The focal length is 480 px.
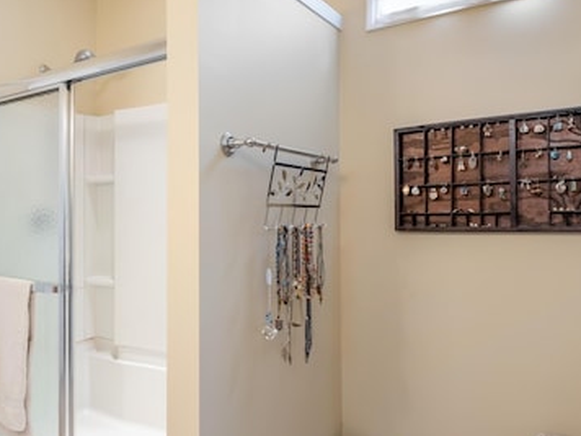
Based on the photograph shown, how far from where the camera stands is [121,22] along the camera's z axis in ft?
9.63

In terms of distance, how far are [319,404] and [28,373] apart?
1.25 metres

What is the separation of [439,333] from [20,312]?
1752mm

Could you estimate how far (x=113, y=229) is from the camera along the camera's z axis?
2647 millimetres

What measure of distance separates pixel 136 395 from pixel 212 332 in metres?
1.46

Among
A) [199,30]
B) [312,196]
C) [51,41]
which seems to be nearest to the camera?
[199,30]

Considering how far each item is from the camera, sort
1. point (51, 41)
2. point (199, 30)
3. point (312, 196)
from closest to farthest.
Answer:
1. point (199, 30)
2. point (312, 196)
3. point (51, 41)

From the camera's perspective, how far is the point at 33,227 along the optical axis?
201 centimetres

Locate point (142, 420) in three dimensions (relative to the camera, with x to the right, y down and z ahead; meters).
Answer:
(-0.81, 1.10, 2.54)

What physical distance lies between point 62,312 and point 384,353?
137cm

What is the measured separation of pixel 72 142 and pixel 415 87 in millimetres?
1443

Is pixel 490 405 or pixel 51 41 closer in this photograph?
pixel 490 405

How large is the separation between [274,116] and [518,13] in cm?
98

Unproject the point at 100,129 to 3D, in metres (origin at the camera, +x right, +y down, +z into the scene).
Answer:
(-1.15, -0.53, 2.73)

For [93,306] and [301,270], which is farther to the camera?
[93,306]

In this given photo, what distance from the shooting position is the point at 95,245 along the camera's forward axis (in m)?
2.68

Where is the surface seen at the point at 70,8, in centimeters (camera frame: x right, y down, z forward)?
(-139, -133, 282)

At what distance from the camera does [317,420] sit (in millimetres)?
2029

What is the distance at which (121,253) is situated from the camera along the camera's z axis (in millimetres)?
2609

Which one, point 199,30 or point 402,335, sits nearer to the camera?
point 199,30

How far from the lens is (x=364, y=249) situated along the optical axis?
86.2 inches

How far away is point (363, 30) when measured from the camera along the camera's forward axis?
217 cm

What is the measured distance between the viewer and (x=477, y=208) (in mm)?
1989
